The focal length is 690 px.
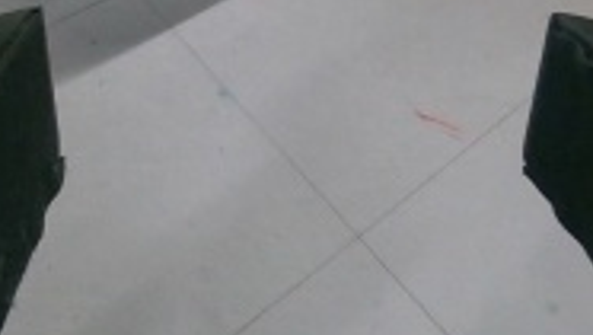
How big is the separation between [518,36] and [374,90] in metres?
0.05

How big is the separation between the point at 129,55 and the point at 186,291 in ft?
0.21

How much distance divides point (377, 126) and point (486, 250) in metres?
0.04

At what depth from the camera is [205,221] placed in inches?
6.22

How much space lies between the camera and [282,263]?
0.16 metres

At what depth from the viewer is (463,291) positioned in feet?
0.53

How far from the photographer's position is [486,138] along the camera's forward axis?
0.19 metres

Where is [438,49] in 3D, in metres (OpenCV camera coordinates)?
(0.040, -0.034, 0.198)

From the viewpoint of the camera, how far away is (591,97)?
0.09 m

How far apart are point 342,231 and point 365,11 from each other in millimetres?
70

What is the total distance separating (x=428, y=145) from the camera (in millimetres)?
181

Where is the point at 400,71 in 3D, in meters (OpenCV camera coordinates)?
(0.028, -0.027, 0.192)

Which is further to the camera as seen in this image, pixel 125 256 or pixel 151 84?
pixel 151 84

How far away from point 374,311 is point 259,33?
0.263 ft

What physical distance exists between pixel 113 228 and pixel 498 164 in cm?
9.9

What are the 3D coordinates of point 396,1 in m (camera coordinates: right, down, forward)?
(0.029, -0.049, 0.204)

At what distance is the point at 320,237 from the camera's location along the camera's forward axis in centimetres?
16.2

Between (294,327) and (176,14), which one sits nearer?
(294,327)

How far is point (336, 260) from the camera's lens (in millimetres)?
160

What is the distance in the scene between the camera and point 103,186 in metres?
0.16
